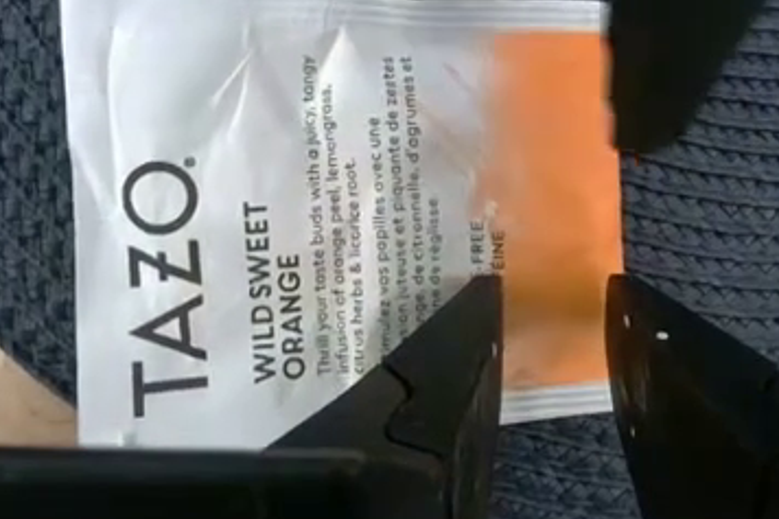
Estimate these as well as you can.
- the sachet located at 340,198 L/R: left
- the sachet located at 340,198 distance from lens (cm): 11
